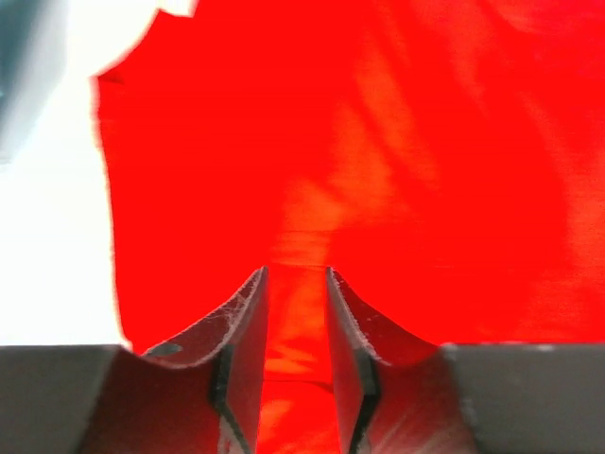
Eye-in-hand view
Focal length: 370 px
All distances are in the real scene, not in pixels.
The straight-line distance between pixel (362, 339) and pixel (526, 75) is 20.2cm.
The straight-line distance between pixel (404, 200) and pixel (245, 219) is 9.8cm.
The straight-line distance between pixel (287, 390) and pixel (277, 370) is 1.3cm.
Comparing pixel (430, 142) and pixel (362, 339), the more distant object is pixel (430, 142).
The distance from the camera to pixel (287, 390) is 22.6cm.
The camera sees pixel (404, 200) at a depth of 21.6cm.
